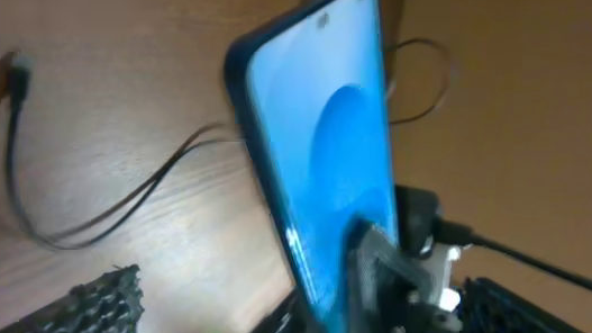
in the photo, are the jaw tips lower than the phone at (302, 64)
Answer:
Yes
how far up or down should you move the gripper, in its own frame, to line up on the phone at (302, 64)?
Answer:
5.3 centimetres up
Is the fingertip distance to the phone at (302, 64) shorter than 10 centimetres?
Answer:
Yes
